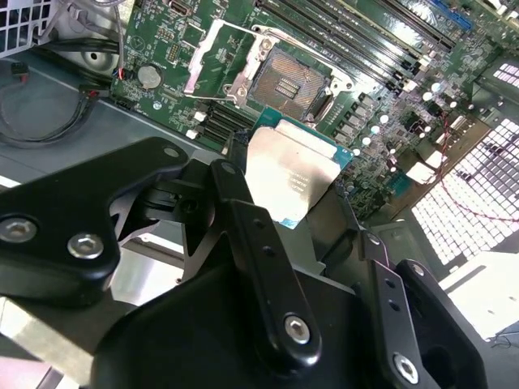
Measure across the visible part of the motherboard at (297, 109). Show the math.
Physical span ≈ 31.3 cm
Edges: (133, 109), (470, 109)
Span in the image = 470 − 133 = 337 px
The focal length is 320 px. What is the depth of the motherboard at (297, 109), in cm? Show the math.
Depth = focal length × physical span / span in the image = 320 × 31.3 / 337 = 29.7 cm
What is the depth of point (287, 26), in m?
0.259
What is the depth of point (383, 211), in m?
0.341
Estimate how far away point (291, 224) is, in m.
0.160
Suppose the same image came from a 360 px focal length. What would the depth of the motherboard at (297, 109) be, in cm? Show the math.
Depth = focal length × physical span / span in the image = 360 × 31.3 / 337 = 33.4 cm
